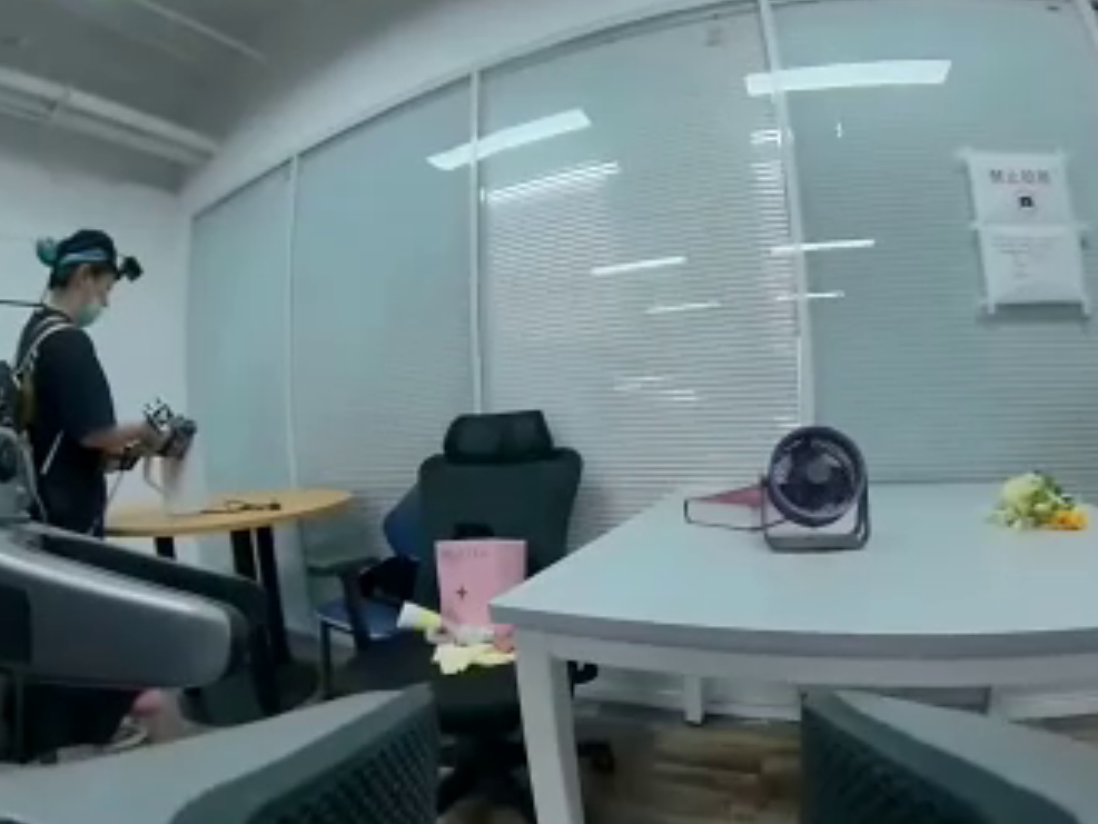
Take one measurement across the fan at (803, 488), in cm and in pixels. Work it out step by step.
True size: about 15.8 cm
Edge pixels: (765, 488), (866, 488)
Size in the image = 866 - 765 = 101 px
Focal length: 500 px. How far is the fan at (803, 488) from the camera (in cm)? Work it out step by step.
Depth = focal length * true size / size in the image = 500 * 15.8 / 101 = 78.2 cm
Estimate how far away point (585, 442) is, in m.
1.654
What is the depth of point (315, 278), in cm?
207.9
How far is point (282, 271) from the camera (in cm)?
216.6
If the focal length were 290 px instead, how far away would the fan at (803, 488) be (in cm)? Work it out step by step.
Depth = focal length * true size / size in the image = 290 * 15.8 / 101 = 45.4 cm
